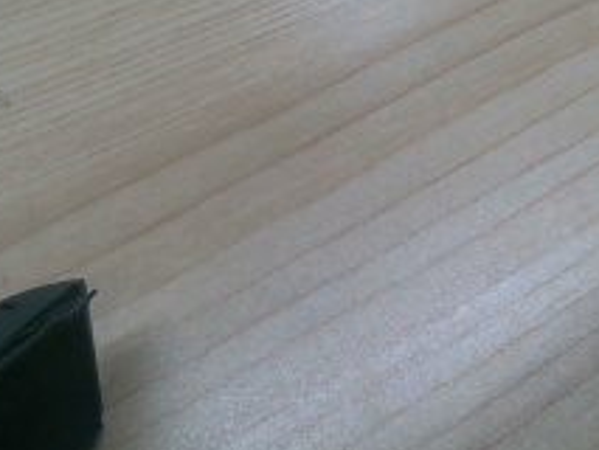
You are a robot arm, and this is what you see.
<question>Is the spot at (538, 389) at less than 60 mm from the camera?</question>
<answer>No</answer>
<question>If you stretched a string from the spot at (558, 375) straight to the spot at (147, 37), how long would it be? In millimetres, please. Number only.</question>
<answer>107</answer>
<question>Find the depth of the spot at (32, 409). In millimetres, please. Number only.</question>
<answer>71</answer>
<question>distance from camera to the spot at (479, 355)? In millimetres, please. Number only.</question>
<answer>98</answer>
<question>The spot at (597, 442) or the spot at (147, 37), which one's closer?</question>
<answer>spot at (597, 442)</answer>
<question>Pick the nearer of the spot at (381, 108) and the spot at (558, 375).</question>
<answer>spot at (558, 375)</answer>
